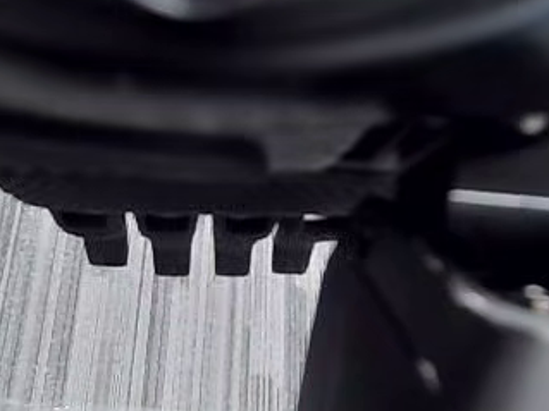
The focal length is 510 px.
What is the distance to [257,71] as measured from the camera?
1.71 inches

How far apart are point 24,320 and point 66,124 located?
0.59 meters

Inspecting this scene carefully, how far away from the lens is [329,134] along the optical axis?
0.05 meters

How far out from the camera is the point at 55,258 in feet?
1.98

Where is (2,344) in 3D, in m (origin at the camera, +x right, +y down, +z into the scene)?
(-0.308, 0.154, 0.535)

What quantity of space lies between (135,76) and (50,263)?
61.7cm

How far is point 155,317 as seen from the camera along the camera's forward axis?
618 millimetres

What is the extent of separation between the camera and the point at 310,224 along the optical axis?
0.10 metres

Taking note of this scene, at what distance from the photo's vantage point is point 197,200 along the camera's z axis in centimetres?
6.1

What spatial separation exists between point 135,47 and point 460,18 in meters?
0.02

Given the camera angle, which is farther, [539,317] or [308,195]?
[308,195]

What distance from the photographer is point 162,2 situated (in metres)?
0.04

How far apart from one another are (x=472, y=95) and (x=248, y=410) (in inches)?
24.86

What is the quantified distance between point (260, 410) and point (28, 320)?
12.09 inches

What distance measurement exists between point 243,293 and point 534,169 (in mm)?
650

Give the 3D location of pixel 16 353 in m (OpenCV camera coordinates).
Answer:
(-0.293, 0.165, 0.536)

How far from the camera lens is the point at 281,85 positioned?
0.144 feet

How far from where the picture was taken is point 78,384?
1.792ft

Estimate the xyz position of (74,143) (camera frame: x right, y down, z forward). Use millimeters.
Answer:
(-18, -6, 47)
